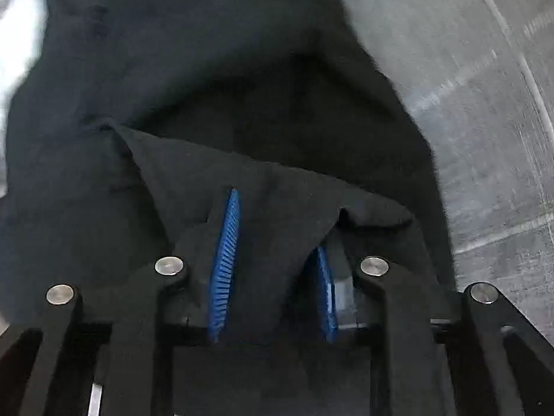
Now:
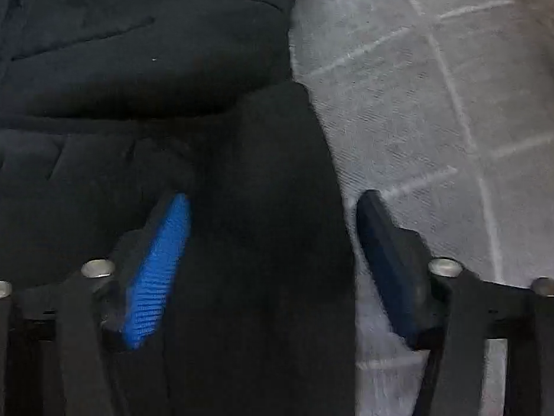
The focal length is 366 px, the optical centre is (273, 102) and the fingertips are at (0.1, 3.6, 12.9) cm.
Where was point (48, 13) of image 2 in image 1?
[127, 32]
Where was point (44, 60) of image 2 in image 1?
[137, 71]
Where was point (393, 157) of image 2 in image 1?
[444, 56]
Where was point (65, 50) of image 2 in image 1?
[152, 57]
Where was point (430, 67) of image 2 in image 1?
out of view
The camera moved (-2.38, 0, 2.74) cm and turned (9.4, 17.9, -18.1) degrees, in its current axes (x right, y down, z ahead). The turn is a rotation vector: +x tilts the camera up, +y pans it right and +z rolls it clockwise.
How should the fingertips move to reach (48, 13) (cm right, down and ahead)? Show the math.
Match in image 1: (127, 32)
Lens distortion: too large to triangulate
Depth: about 23.2 cm
Right of the camera: about -17.0 cm
Down from the camera: about -6.7 cm
Offset = (right, down, depth) - fingertips = (-17.0, -6.7, 23.2) - (0.1, 3.6, 12.9) = (-17.1, -10.3, 10.3) cm
Between the fingers? no
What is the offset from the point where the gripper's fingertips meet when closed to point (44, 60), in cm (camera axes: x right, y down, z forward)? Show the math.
Match in image 1: (137, 71)
Lens distortion: too large to triangulate
Depth: about 20.2 cm
Right of the camera: about -14.9 cm
Down from the camera: about -2.8 cm
Offset = (right, down, depth) - fingertips = (-14.9, -2.8, 20.2) - (0.1, 3.6, 12.9) = (-15.0, -6.4, 7.3) cm
Between the fingers? no
